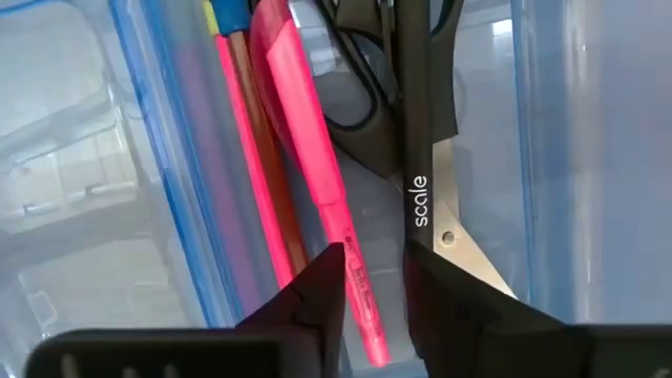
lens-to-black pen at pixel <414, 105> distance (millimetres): 109
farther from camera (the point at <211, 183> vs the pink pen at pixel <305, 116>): point at <211, 183>
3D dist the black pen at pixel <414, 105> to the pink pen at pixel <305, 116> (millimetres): 35
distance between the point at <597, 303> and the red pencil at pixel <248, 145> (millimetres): 158
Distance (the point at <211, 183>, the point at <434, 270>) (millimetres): 94
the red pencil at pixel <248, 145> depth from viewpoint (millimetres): 119
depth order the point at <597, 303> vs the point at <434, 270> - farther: point at <597, 303>
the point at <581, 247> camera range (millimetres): 140
